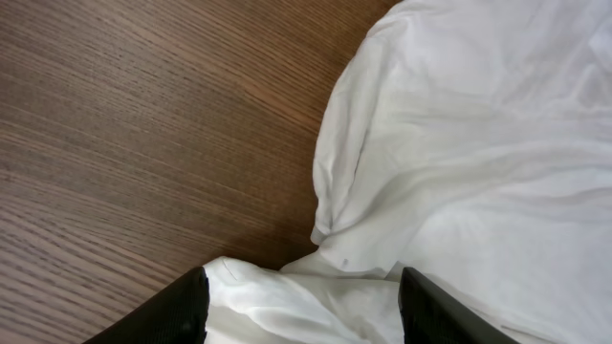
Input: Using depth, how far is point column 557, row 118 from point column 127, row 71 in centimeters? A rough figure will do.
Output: 31
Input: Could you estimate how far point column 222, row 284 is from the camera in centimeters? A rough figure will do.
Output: 20
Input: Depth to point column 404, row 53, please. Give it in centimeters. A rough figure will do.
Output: 21
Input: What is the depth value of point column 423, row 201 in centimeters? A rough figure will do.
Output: 23
